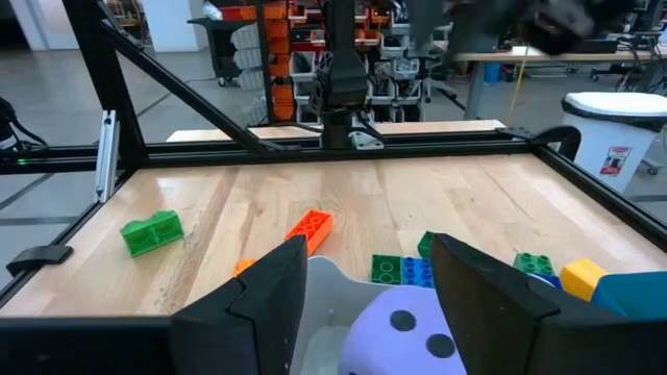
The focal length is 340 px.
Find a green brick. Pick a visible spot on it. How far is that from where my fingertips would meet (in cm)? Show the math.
Where the fingertips would meet: at (367, 246), depth ≈ 10.9 cm
Green brick: at (149, 233), depth ≈ 40.1 cm
Forward = object depth − fingertip depth = 40.1 − 10.9 = 29.2 cm
Right of the fingertips ≈ -23.3 cm
Down from the fingertips ≈ 3.5 cm
Distance = √(forward² + right² + down²) = √(29.2² + (-23.3)² + 3.5²) = 37.5 cm
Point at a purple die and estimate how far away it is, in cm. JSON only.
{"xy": [399, 342], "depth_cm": 20.4}
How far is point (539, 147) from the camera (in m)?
0.610
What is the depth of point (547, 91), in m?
3.626
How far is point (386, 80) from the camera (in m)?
2.152
